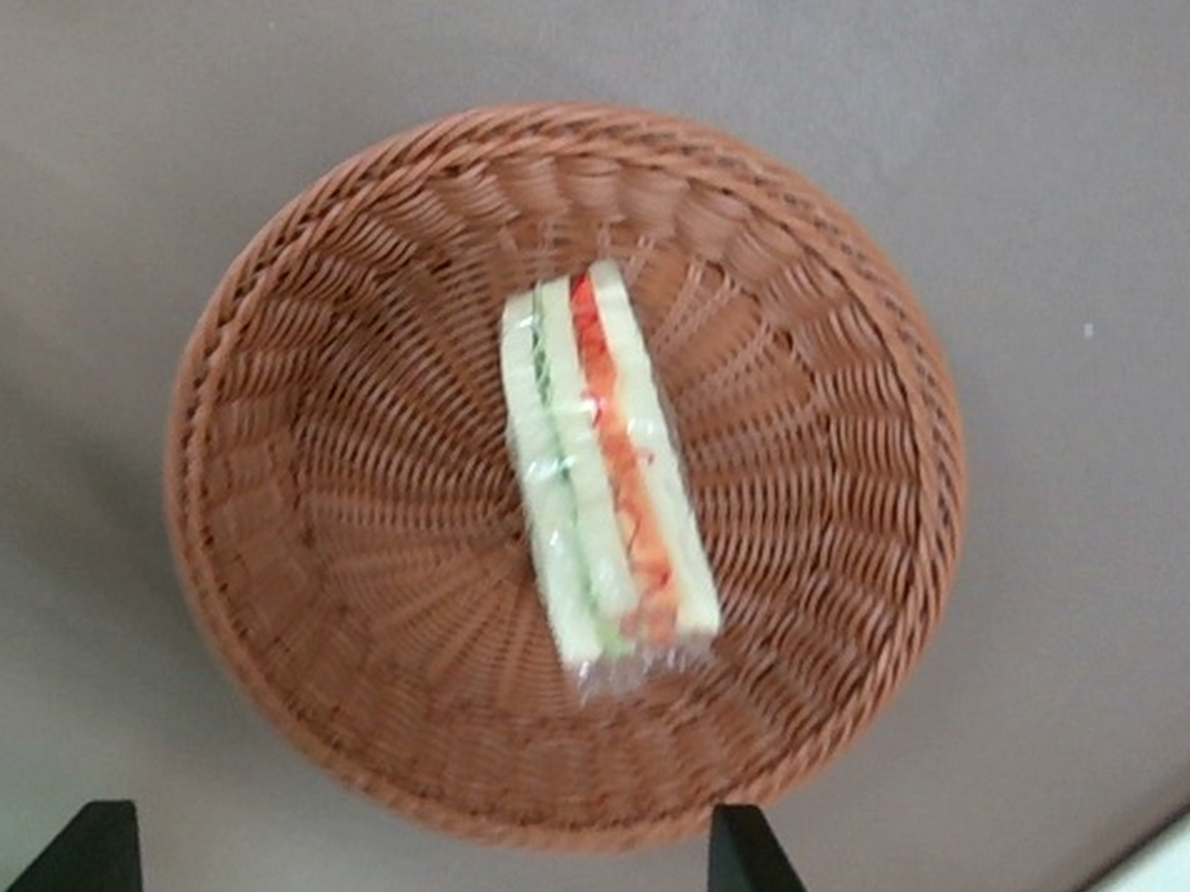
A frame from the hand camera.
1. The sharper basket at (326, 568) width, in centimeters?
roughly 28.8 cm
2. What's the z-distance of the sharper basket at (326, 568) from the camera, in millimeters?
Roughly 421 mm.
